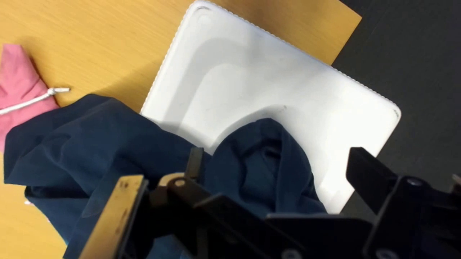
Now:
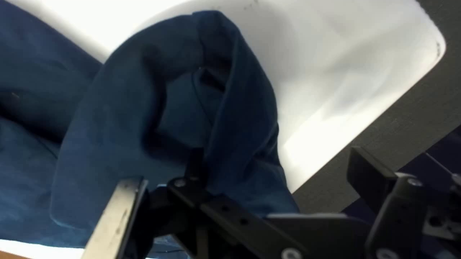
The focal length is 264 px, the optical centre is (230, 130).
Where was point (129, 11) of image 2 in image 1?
[220, 127]
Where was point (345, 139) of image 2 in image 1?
hidden
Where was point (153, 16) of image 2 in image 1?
[233, 127]
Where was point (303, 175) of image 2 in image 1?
[338, 207]
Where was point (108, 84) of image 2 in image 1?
[217, 167]
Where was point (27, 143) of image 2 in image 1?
hidden
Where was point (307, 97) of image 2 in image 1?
[327, 155]
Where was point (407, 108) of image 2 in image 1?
[427, 145]
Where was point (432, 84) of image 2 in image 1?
[442, 120]
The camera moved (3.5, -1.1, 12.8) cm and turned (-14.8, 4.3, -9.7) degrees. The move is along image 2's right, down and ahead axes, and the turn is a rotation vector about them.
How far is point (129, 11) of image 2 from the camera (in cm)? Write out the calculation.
Match in image 1: (220, 127)
Lens distortion: small
With the camera's turn undone = (220, 127) rotated by (14.8, -4.3, 9.7) degrees = (206, 54)
Parallax in x = 206 − 129 = 77 px
Pixels from centre = 206 − 230 = -24 px
Depth = (focal length × move right − pixels from centre × move ahead) ÷ parallax = (264 × 3.5 − (-24) × 12.8) ÷ 77 = (924 − (-307.2)) ÷ 77 = 1231.2 ÷ 77 = 16.0 cm
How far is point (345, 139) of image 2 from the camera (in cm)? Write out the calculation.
Match in image 1: hidden, so can't triangulate
Depth by eye ≈ 20.9 cm
